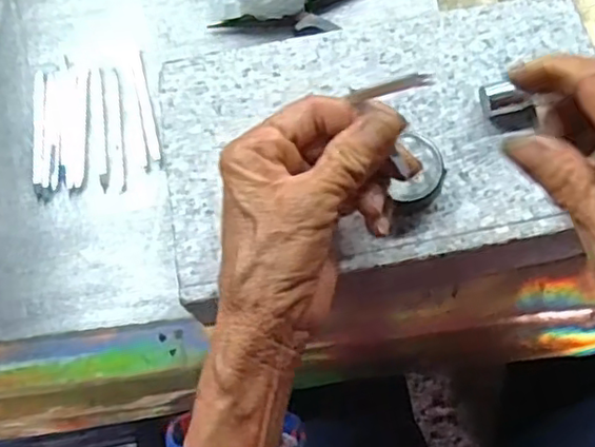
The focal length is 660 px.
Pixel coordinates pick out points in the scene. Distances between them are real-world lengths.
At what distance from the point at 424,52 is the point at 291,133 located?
0.126m

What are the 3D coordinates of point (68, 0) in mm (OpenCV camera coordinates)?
(-168, -165, 488)

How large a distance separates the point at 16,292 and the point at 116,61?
6.68 inches

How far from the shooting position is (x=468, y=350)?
478 millimetres

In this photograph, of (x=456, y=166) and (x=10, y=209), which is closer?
(x=456, y=166)

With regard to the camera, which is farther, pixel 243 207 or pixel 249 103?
pixel 249 103

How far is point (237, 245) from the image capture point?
0.267 meters

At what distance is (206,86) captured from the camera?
368 millimetres

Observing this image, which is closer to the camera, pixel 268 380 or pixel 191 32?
pixel 268 380

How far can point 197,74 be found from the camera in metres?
0.370

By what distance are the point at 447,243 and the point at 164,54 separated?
253 mm

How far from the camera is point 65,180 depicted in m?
0.442

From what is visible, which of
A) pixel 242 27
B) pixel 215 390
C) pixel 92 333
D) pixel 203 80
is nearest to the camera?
pixel 215 390

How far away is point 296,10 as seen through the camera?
0.448 meters

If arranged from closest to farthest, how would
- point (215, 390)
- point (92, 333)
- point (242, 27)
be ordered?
point (215, 390), point (92, 333), point (242, 27)

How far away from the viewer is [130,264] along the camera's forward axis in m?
0.421

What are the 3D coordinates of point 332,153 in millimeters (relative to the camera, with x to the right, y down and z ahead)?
(15, -29, 272)

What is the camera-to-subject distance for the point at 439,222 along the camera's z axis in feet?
1.095

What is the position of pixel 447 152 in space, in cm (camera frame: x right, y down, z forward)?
(8.0, -3.8, 34.5)

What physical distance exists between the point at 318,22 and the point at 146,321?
232mm

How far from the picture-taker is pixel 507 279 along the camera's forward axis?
40.5 cm

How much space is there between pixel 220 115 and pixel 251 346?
0.489 ft

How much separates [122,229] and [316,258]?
0.673 ft
